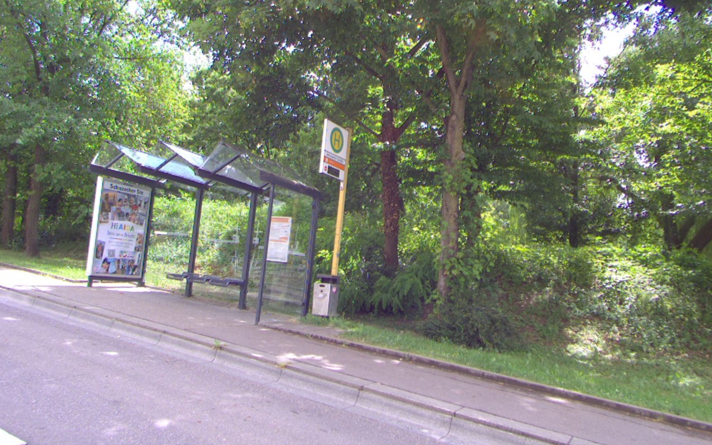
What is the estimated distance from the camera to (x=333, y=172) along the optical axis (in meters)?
9.52

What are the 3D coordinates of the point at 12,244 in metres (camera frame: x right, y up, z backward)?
(-12.21, -0.74, -18.67)

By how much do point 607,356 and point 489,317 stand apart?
7.92 ft

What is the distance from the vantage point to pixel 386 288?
11938mm

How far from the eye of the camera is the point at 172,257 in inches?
678

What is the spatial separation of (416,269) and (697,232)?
16031 mm

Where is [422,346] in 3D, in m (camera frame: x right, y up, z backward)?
(0.99, -1.80, -7.98)

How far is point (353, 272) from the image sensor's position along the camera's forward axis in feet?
43.2

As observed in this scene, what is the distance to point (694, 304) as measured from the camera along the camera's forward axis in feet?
37.0

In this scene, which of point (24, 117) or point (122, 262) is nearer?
point (122, 262)

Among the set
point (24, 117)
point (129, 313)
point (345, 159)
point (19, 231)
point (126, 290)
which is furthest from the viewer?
point (19, 231)

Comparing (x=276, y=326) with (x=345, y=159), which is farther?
(x=345, y=159)

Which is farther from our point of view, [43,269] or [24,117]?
[24,117]

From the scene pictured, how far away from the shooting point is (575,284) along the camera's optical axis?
42.6 feet

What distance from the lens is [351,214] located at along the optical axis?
593 inches

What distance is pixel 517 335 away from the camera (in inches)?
383

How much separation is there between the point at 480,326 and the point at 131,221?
7.67 meters

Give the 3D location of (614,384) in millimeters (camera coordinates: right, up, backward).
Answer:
(3497, -2113, -7245)

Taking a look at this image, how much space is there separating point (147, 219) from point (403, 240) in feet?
24.9

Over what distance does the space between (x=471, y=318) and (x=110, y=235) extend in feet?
24.8

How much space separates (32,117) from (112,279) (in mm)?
5185

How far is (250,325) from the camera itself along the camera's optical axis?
28.1 ft

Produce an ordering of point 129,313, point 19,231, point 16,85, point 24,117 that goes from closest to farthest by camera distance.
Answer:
point 129,313, point 24,117, point 16,85, point 19,231
